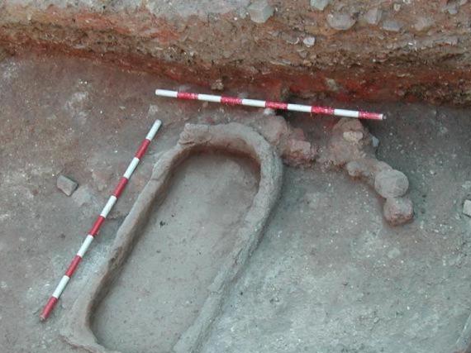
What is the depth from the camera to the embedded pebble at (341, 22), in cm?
548.0
